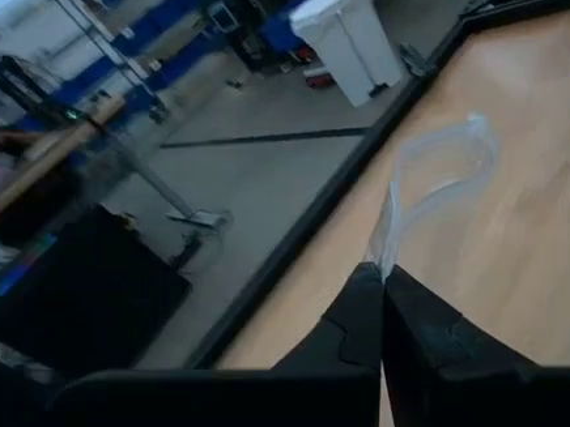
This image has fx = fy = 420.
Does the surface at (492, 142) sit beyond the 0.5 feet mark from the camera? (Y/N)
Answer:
Y
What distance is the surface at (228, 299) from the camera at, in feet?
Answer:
6.4 feet
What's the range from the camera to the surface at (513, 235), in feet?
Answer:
0.9 feet
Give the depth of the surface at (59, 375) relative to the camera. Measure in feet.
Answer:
6.3 feet
